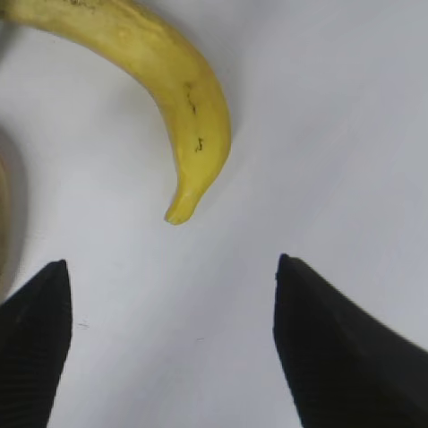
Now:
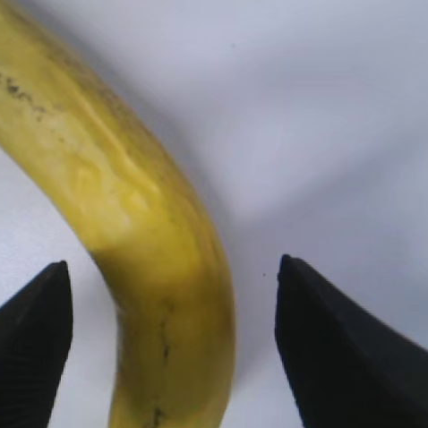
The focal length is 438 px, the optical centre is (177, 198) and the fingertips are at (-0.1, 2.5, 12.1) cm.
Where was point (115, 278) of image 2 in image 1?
[155, 84]
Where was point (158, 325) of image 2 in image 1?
[186, 96]
